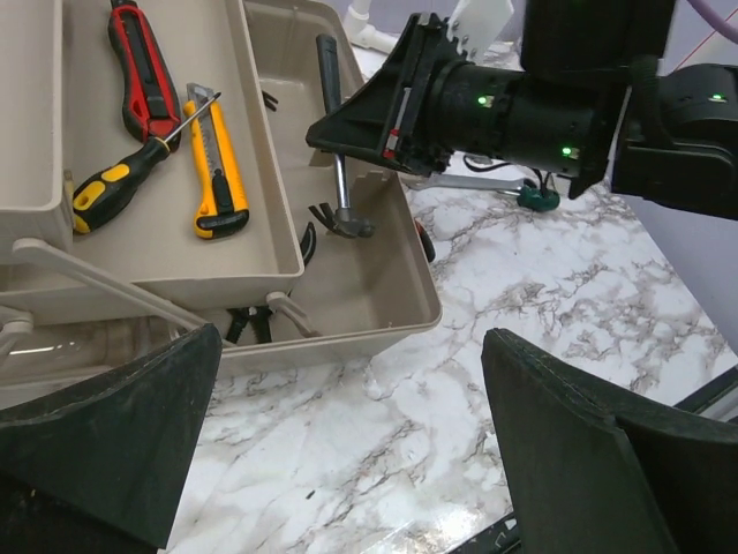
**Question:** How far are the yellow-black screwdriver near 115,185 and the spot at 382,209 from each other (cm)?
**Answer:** 24.6cm

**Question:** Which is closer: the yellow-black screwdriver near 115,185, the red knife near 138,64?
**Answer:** The yellow-black screwdriver

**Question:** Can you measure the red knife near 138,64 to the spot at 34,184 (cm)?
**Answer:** 19.7cm

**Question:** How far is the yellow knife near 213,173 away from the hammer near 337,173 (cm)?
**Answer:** 9.3cm

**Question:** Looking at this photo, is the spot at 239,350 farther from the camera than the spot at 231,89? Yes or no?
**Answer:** No

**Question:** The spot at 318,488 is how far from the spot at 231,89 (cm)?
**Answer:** 35.0cm

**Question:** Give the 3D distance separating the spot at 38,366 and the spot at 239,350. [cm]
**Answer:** 18.1cm

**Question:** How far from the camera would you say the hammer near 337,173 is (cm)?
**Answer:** 35.7cm

